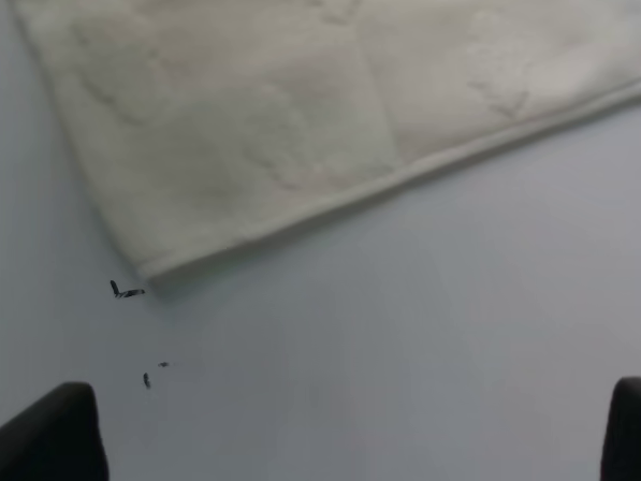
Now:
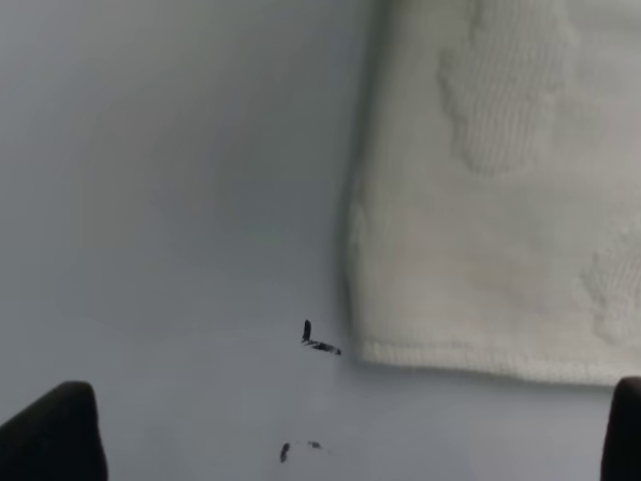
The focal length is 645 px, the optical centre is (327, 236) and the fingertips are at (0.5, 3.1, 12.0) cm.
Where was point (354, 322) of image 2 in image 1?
[128, 261]
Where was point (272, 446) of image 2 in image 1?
[134, 380]
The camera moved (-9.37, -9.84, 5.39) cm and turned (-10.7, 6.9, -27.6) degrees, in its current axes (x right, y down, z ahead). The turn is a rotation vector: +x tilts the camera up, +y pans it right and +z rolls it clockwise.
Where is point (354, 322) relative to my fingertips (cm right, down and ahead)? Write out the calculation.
Same point in image 1: (128, 261)
Lens distortion: small
Corrected for the turn = (128, 261) rotated by (10.7, -6.9, 27.6) degrees = (78, 21)
Disparity in y = 21 − 322 = -301 px
Pixels from centre = 21 − 236 = -215 px
Depth = (focal length × move down − pixels from centre × move ahead) / disparity = (645 × (-9.84) − (-215) × 5.39) / (-301) = (-6346.8 − (-1158.85)) / (-301) = -5187.95 / (-301) = 17.2 cm
Right of the camera = (x − centre x) × depth / focal length = (354 − 327) × 17.2 / 645 = 0.7 cm
Down from the camera = (y − centre y) × depth / focal length = (322 − 236) × 17.2 / 645 = 2.3 cm
From the fingertips = (right, down, depth) − fingertips = (0.7, 2.3, 17.2) − (0.5, 3.1, 12.0) = (0.2, -0.8, 5.2) cm
Between the fingers? no
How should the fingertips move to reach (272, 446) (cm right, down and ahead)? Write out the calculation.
Same point in image 1: (134, 380)
Lens distortion: small
Corrected for the turn = (134, 380) rotated by (10.7, -6.9, 27.6) degrees = (33, 138)
Disparity in y = 138 − 446 = -308 px
Pixels from centre = 138 − 236 = -98 px
Depth = (focal length × move down − pixels from centre × move ahead) / disparity = (645 × (-9.84) − (-98) × 5.39) / (-308) = (-6346.8 − (-528.22)) / (-308) = -5818.58 / (-308) = 18.9 cm
Right of the camera = (x − centre x) × depth / focal length = (272 − 327) × 18.9 / 645 = -1.6 cm
Down from the camera = (y − centre y) × depth / focal length = (446 − 236) × 18.9 / 645 = 6.2 cm
From the fingertips = (right, down, depth) − fingertips = (-1.6, 6.2, 18.9) − (0.5, 3.1, 12.0) = (-2.1, 3.1, 6.9) cm
Between the fingers? no
